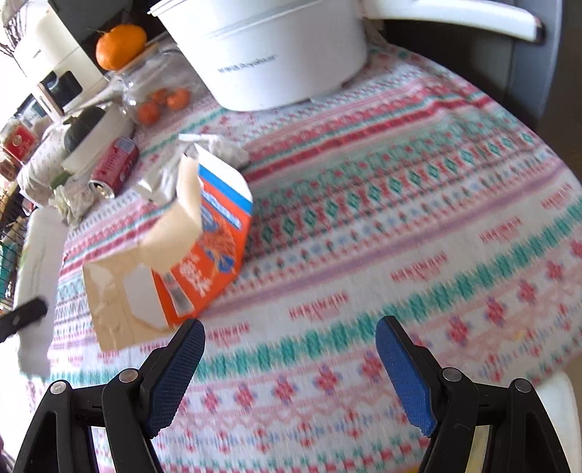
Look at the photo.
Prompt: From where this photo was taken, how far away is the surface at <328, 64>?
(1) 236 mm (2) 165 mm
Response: (1)

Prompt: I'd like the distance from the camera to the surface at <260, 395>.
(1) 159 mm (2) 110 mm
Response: (1)

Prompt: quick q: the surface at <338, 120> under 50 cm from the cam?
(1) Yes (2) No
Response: (1)

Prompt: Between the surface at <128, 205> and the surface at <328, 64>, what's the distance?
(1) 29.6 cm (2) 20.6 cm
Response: (1)

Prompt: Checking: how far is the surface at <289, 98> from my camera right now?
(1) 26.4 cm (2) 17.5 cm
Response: (1)

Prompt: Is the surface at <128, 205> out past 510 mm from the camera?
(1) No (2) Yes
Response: (1)

